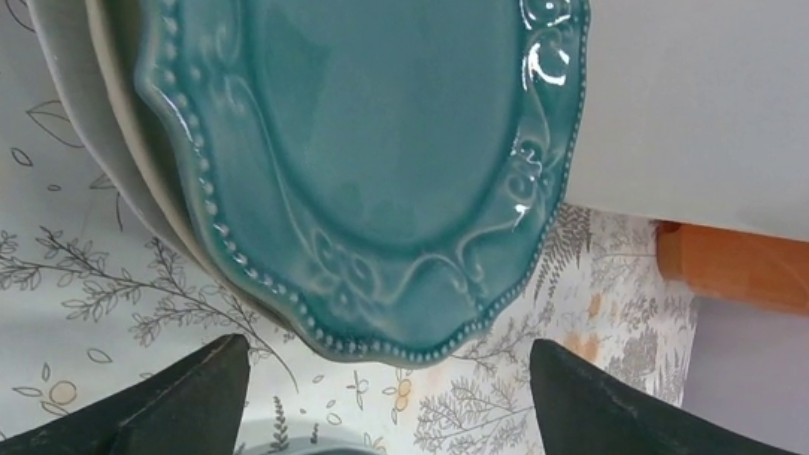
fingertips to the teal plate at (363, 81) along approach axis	7.0 centimeters.
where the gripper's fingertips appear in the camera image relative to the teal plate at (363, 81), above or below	Below.
